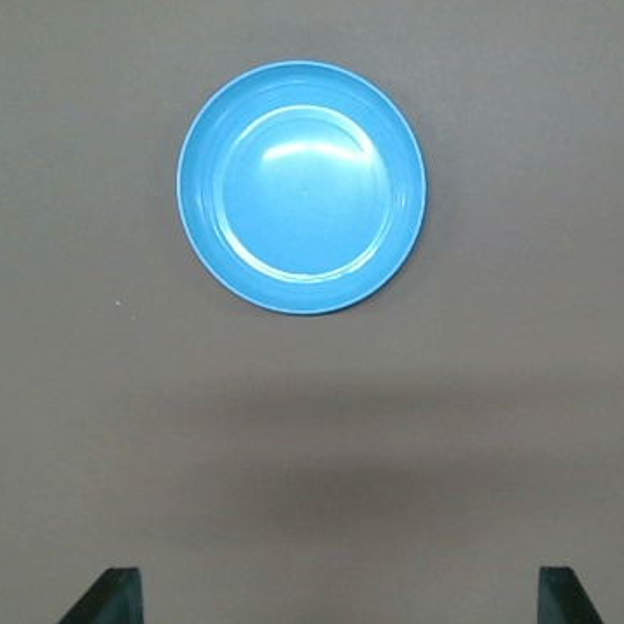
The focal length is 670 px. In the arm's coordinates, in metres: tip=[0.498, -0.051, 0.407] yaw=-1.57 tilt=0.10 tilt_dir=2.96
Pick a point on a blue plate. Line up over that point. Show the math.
Blue plate: pixel (300, 160)
Spot straight below the gripper: (381, 312)
Offset right in the image ~ -0.063 m
Offset up in the image ~ 0.127 m
Image right, in the arm's axes = (cos(yaw), sin(yaw)) = (cos(-1.57), sin(-1.57)) = (0.001, -1.000)
Image up, in the arm's axes = (-sin(yaw), cos(yaw)) = (1.000, 0.001)
Move = offset right * image right + offset up * image up = -0.063 * (0.001, -1.000) + 0.127 * (1.000, 0.001) = (0.127, 0.063) m
Goal = tip + move = (0.498, -0.051) + (0.127, 0.063) = (0.625, 0.012) m
Distance to move = sqrt(0.127**2 + 0.063**2) = 0.142 m
Lined up before moving (within 0.02 m)? 0.142 >= 0.02, so no
